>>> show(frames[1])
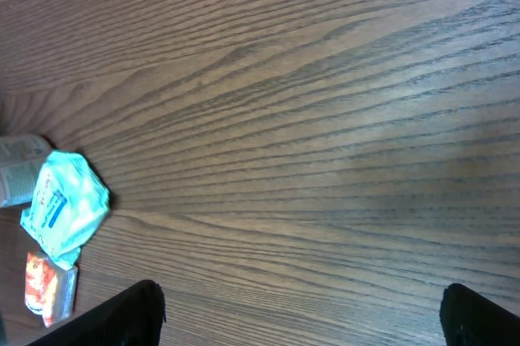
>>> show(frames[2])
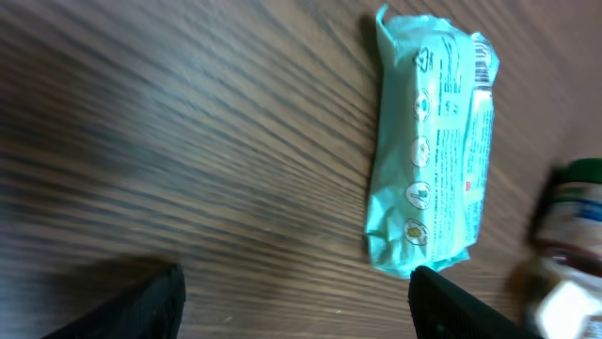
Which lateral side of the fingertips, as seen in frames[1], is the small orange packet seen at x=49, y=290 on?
left
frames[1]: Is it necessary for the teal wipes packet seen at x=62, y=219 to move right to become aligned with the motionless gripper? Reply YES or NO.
YES
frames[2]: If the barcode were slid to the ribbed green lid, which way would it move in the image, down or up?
down
